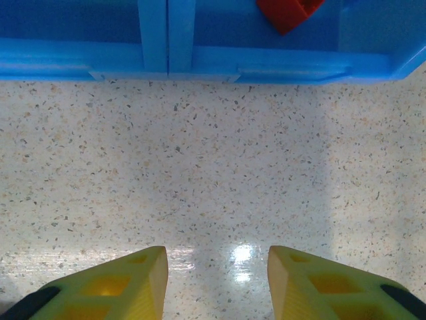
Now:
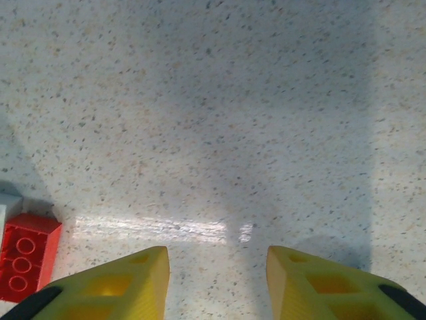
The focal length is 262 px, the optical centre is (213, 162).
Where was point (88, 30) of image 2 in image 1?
[58, 135]
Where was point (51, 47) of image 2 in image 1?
[20, 154]
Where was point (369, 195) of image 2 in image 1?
hidden
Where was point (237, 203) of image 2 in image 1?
[212, 282]
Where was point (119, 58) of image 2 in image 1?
[90, 160]
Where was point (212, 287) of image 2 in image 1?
out of view
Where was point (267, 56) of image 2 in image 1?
[233, 149]
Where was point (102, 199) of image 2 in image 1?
hidden
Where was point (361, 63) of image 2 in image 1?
[317, 149]
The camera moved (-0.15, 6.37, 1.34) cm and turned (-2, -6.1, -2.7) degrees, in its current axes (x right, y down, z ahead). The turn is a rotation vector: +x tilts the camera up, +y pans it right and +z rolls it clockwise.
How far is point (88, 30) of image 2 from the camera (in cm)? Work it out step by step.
In image 1: (58, 135)
Lens distortion: small
Corrected for the turn = (58, 135) rotated by (2, 6.1, 2.7) degrees = (94, 121)
Shift in y = 121 - 30 = 91 px
Pixels from centre = 121 - 162 = -41 px
Depth = (focal length * move down - pixels from centre * move ahead) / shift = (262 * 6.37 - (-41) * 1.34) / 91 = (1668.94 - (-54.94)) / 91 = 1723.88 / 91 = 18.9 cm
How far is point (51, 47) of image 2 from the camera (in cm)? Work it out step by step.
In image 1: (20, 154)
Lens distortion: small
Corrected for the turn = (20, 154) rotated by (2, 6.1, 2.7) degrees = (60, 138)
Shift in y = 138 - 47 = 91 px
Pixels from centre = 138 - 162 = -24 px
Depth = (focal length * move down - pixels from centre * move ahead) / shift = (262 * 6.37 - (-24) * 1.34) / 91 = (1668.94 - (-32.16)) / 91 = 1701.1 / 91 = 18.7 cm
